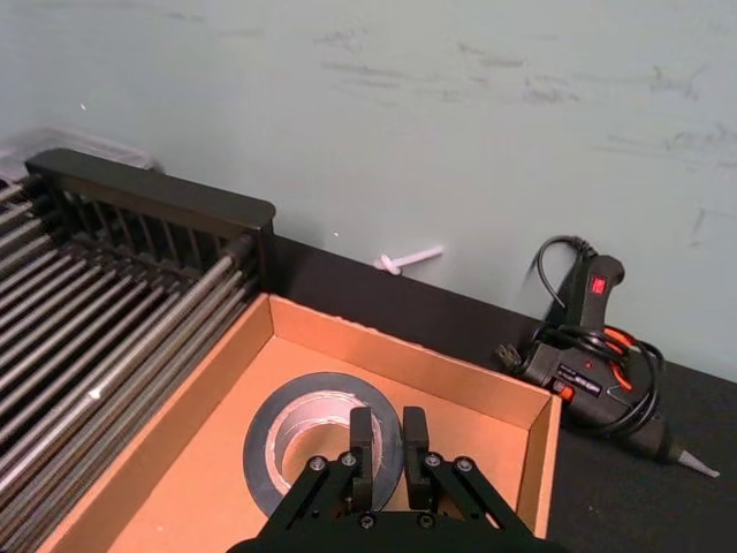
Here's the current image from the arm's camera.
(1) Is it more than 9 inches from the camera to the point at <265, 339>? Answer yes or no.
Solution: Yes
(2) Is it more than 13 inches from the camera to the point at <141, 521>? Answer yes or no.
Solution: No
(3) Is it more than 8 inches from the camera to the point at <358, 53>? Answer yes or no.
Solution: Yes
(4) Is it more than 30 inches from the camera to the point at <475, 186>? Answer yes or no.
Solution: No
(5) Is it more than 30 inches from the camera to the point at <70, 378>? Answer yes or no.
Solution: No
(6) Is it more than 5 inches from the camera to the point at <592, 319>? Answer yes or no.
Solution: Yes
